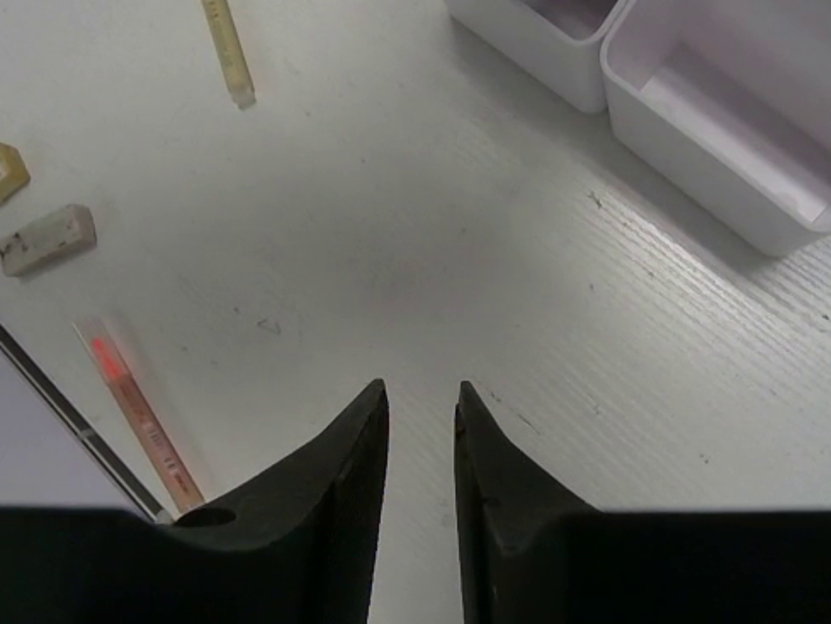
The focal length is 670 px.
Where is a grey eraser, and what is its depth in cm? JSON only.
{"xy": [62, 235], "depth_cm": 34.3}
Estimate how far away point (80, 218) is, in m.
0.344
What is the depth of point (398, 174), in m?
0.307
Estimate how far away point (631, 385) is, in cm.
27.6
